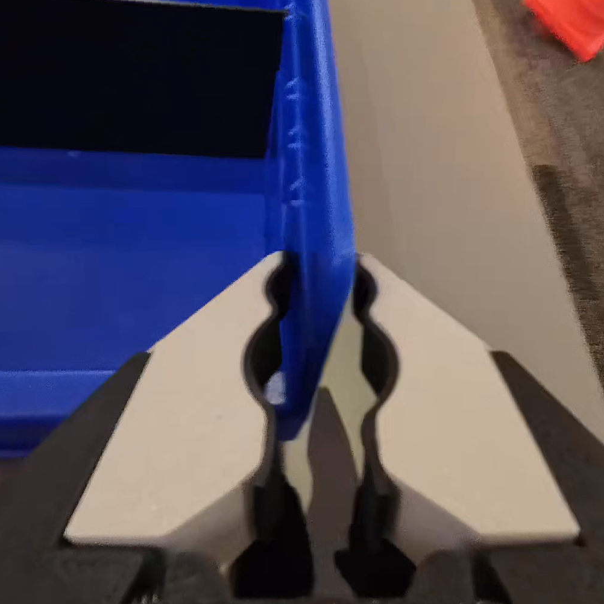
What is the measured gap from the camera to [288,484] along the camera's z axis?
0.559 ft

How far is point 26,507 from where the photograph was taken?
0.069m

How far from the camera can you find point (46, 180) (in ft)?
0.756

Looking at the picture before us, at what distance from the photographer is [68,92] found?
0.212 m

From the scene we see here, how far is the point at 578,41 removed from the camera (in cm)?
150.2

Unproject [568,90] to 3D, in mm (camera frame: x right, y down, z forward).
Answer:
(820, -642, 1451)

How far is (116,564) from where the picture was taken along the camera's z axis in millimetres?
61

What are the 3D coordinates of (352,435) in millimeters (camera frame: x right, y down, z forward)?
(20, 51, 183)

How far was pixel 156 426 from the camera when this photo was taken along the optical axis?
0.080 metres

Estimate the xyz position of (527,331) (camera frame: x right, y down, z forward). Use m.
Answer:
(0.102, 0.014, 0.214)

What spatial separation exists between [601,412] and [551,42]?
70.55 inches

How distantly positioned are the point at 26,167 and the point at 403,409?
225 mm

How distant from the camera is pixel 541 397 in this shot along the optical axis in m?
0.082

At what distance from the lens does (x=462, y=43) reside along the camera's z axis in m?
0.328
